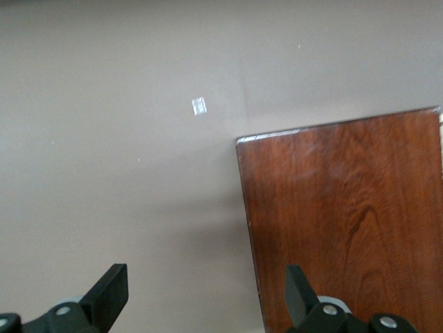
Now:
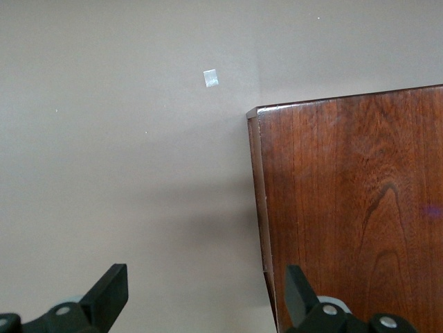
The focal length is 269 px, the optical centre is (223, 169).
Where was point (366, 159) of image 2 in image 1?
[344, 184]
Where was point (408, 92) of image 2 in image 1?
[380, 119]
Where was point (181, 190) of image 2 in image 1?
[174, 214]
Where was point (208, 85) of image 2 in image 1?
[196, 113]
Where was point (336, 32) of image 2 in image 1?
[316, 59]
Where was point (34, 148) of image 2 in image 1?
[31, 179]
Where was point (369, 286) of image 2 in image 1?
[357, 308]
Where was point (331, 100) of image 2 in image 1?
[307, 129]
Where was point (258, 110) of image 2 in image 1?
[238, 141]
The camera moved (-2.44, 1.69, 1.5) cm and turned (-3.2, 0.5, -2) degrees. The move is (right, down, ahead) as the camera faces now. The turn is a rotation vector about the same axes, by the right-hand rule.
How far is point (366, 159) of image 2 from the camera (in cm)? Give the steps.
Match in image 1: (344, 184)
Lens distortion: small
Corrected for the turn = (344, 184) rotated by (3.2, -0.5, 2) degrees = (341, 173)
Shift in x = 341 - 366 = -25 px
Pixels from centre = 341 - 223 = 118 px
Depth = (focal length * move right - pixels from centre * move ahead) / shift = (269 * (-2.44) - 118 * 1.5) / (-25) = (-656.36 - 177) / (-25) = -833.36 / (-25) = 33.3 cm
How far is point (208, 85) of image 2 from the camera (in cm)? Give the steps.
Match in image 1: (196, 113)
Lens distortion: small
Corrected for the turn = (196, 113) rotated by (3.2, -0.5, 2) degrees = (196, 96)
Shift in x = 196 - 208 = -12 px
Pixels from centre = 196 - 223 = -27 px
Depth = (focal length * move right - pixels from centre * move ahead) / shift = (269 * (-2.44) - (-27) * 1.5) / (-12) = (-656.36 - (-40.5)) / (-12) = -615.86 / (-12) = 51.3 cm
